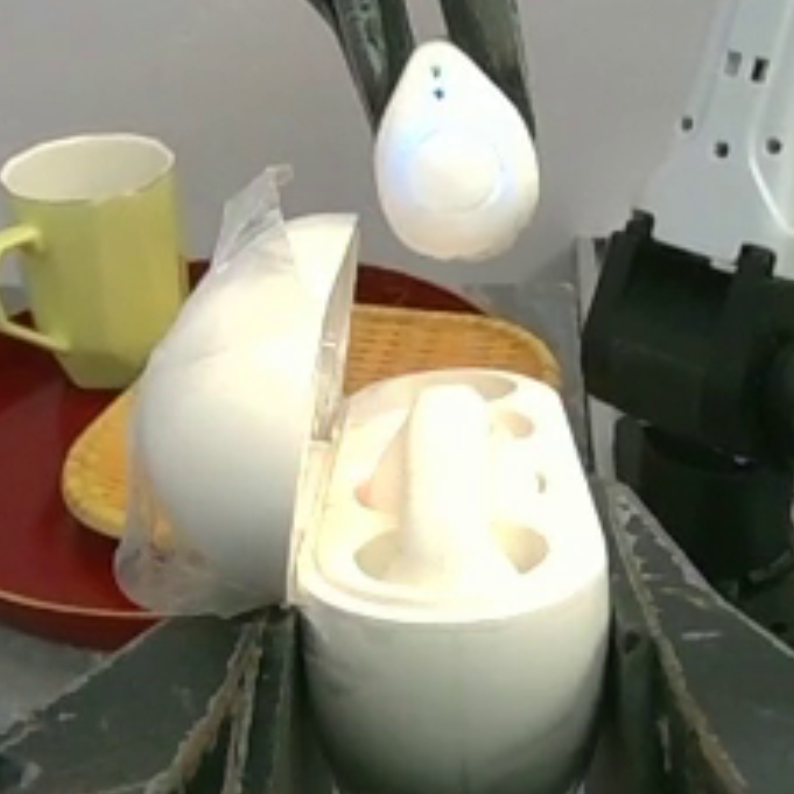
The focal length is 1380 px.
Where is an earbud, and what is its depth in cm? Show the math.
Location: (456, 162)
Edge pixels: (456, 50), (456, 257)
Size in the image = 257 - 50 = 207 px
Physical size: about 2.1 cm
Distance = focal length * physical size / size in the image = 1380 * 2.1 / 207 = 14.0 cm
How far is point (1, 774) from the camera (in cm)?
7.5
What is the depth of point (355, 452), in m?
0.12
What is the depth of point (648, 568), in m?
0.12
